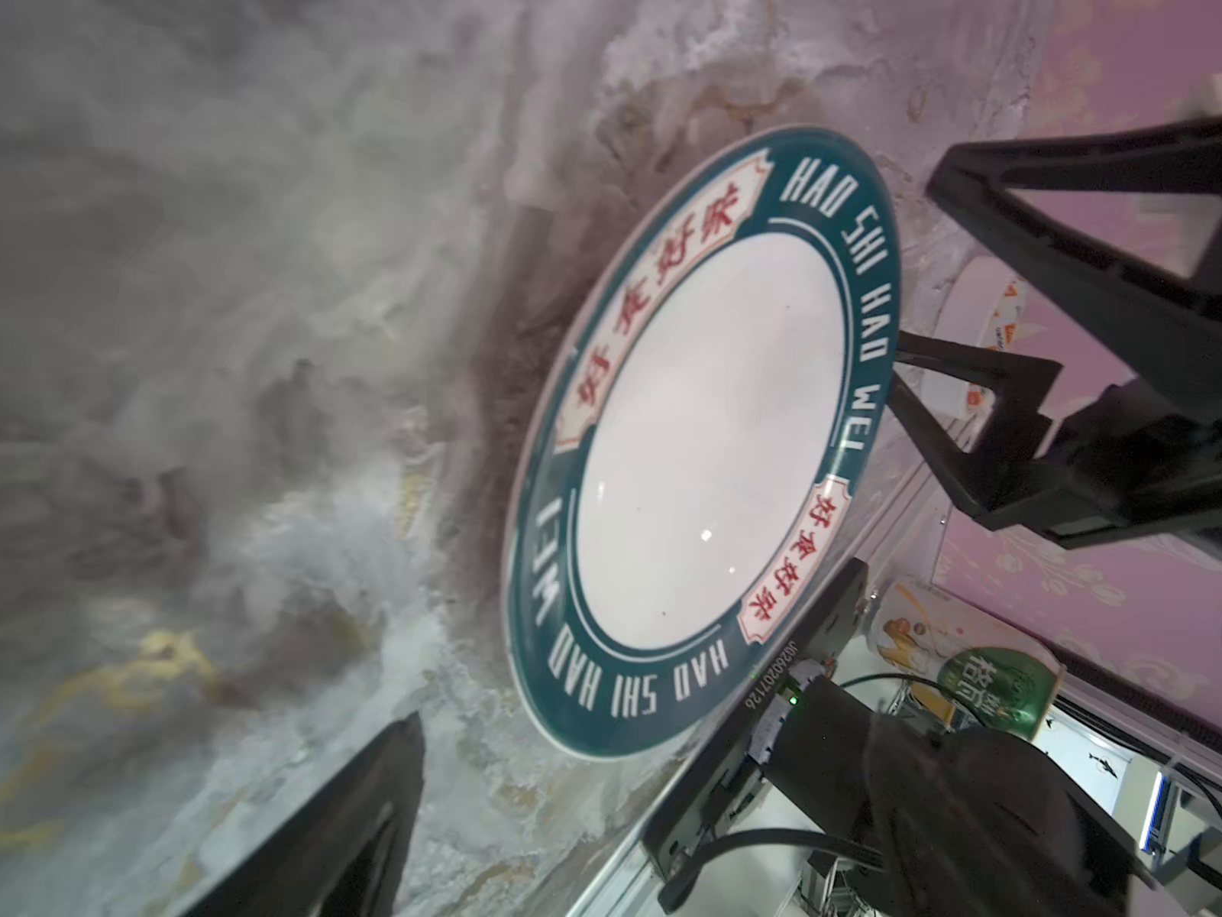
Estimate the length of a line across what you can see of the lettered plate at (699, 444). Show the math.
Actual span: about 16.8 cm
Edge pixels: (582, 756), (815, 128)
Span in pixels = sqrt((815 - 582)^2 + (756 - 128)^2) = 670 px
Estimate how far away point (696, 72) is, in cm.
11.6
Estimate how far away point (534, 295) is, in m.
0.106
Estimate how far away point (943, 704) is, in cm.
36.2
